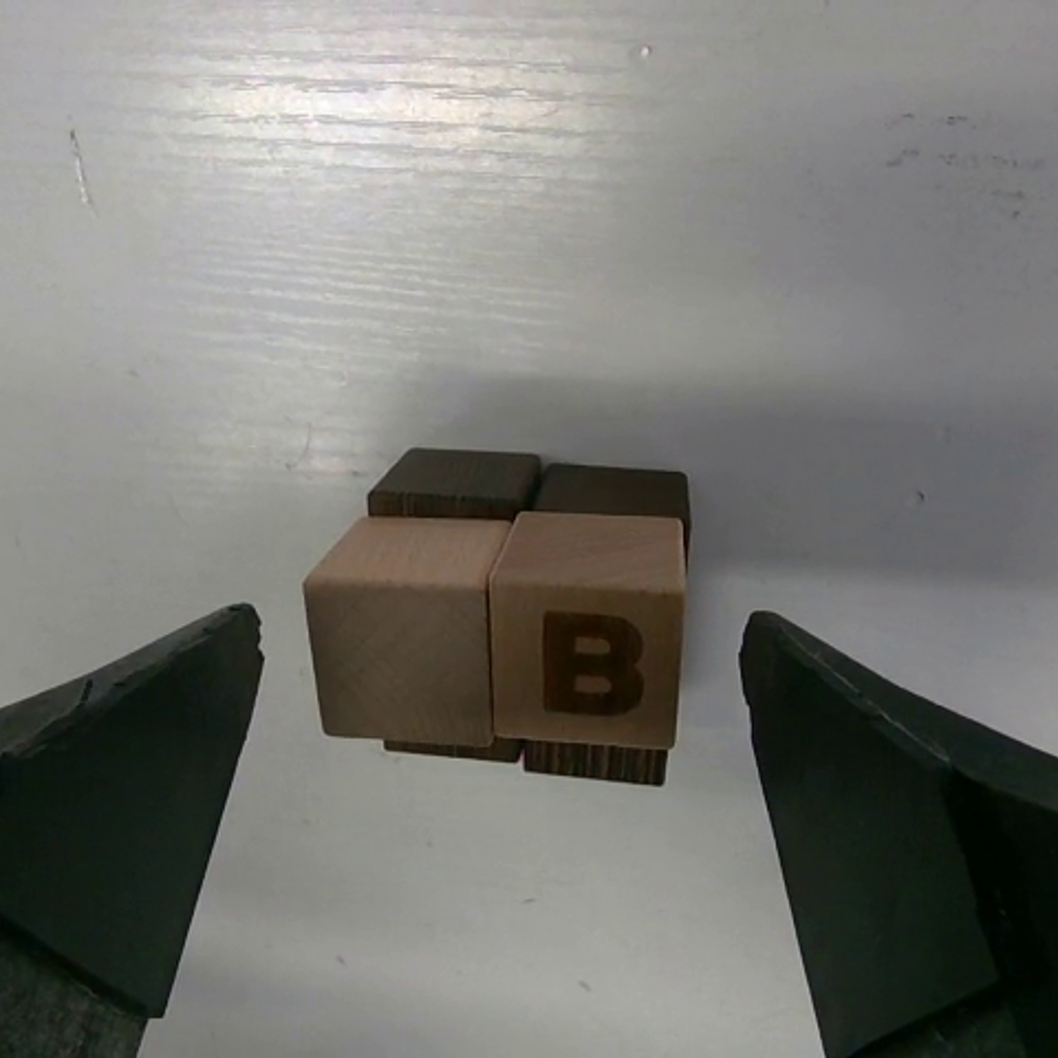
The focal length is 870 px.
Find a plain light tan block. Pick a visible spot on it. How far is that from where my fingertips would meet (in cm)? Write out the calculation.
Where the fingertips would meet: pixel (498, 632), depth ≈ 14.9 cm
Plain light tan block: pixel (395, 596), depth ≈ 13.7 cm
Forward = object depth − fingertip depth = 13.7 − 14.9 = -1.2 cm
Right of the fingertips ≈ -1.6 cm
Down from the fingertips ≈ -0.7 cm
Distance = √(forward² + right² + down²) = √((-1.2)² + (-1.6)² + (-0.7)²) = 2.1 cm
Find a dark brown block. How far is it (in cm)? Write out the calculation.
Position in the image: (435, 483)
Edge pixels: (380, 481), (537, 485)
Span in pixels = √((537 − 380)² + (485 − 481)²) = 157 px
Actual span ≈ 3.0 cm
Distance = focal length × actual span / span in pixels = 870 × 3.0 / 157 = 16.6 cm
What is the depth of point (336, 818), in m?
0.232
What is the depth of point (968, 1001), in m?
0.073
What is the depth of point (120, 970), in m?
0.101
